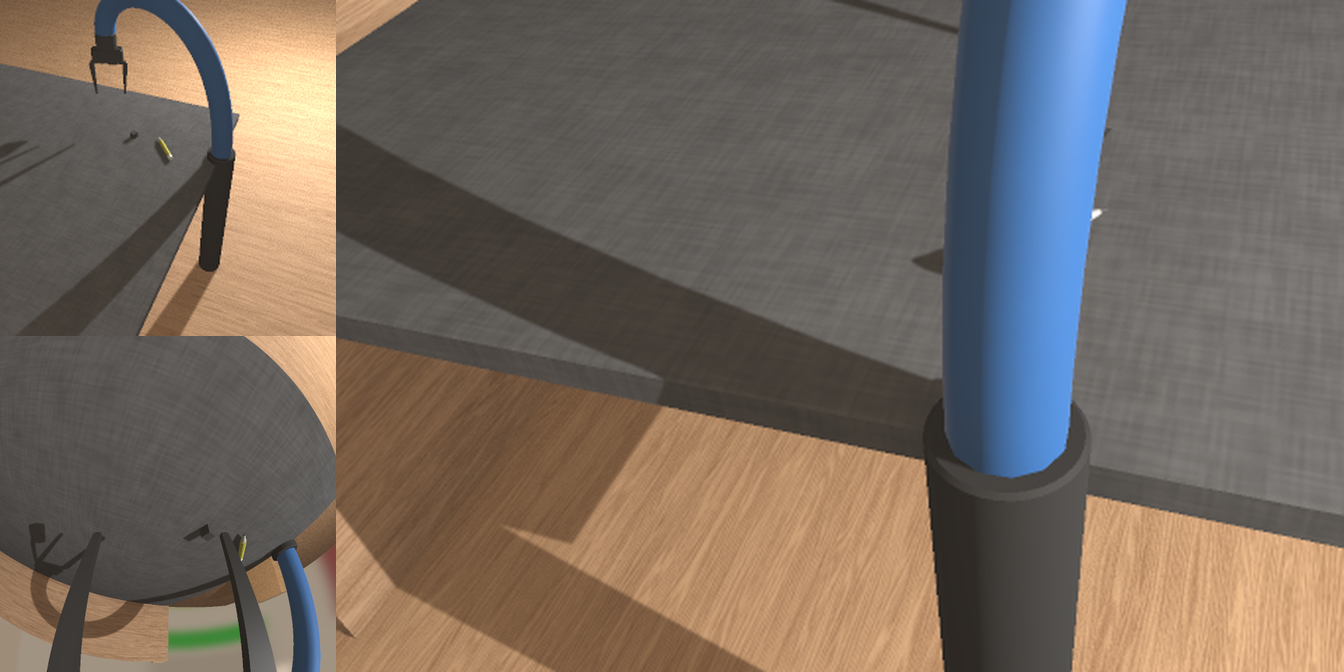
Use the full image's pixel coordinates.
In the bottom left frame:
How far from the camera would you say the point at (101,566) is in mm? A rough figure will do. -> 393 millimeters
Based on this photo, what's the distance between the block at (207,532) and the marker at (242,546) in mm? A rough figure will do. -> 117 millimeters
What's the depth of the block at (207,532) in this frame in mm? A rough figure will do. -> 246 millimeters
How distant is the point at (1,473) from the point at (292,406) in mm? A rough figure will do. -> 502 millimeters
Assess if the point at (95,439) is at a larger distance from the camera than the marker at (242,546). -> No
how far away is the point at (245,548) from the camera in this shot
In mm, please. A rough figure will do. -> 326 millimeters
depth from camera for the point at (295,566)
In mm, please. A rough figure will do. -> 270 millimeters
